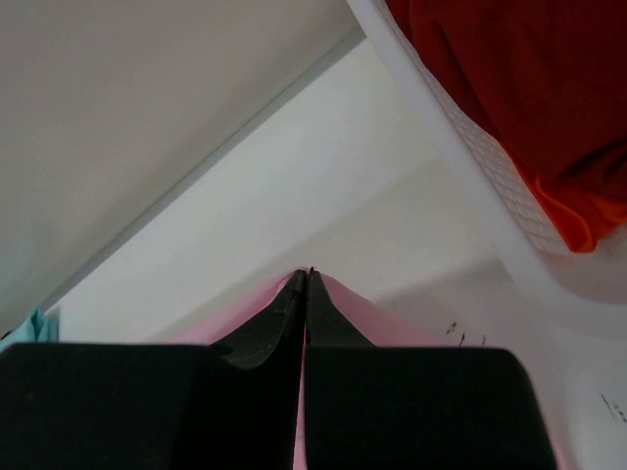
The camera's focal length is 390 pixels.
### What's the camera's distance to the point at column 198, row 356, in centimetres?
About 3 cm from the camera.

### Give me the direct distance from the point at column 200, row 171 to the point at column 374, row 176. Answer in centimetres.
That's roughly 26 cm.

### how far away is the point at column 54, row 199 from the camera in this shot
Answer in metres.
0.48 m.

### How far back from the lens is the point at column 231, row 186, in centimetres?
Depth: 45 cm.

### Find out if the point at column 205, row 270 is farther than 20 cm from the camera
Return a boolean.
true

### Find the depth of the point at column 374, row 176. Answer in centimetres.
34 cm from the camera.

